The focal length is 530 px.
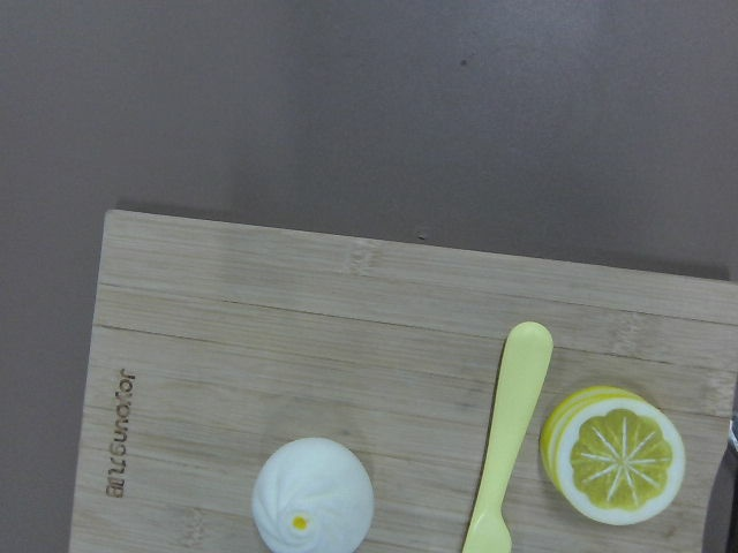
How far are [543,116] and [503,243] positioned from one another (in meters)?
0.070

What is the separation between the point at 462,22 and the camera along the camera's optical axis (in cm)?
28.5

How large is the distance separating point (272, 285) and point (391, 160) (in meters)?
0.093

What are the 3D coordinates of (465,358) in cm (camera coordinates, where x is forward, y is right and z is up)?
(27.1, 4.8, -4.3)

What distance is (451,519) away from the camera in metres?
0.272

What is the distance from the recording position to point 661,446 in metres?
0.243

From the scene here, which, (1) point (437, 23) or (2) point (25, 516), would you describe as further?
(2) point (25, 516)

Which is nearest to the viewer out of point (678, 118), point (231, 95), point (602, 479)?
point (602, 479)

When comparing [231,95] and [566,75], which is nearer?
[566,75]

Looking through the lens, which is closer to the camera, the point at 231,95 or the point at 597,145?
the point at 597,145

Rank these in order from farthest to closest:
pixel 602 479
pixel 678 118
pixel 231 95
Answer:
pixel 231 95 → pixel 678 118 → pixel 602 479

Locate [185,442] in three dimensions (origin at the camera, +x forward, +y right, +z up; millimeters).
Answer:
(290, -101, -92)

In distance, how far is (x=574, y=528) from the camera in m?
0.264

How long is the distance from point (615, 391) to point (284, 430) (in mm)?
167

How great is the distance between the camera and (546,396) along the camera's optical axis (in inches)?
10.39

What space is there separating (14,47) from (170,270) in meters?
0.168

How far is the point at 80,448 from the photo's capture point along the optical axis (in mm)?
298

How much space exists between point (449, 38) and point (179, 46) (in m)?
0.152

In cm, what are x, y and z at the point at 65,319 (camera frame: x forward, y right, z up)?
(31.0, -17.8, -2.6)

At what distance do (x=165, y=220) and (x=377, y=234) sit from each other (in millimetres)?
116

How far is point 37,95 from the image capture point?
1.022 ft

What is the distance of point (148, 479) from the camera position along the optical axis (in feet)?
0.961

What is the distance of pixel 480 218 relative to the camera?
284 mm
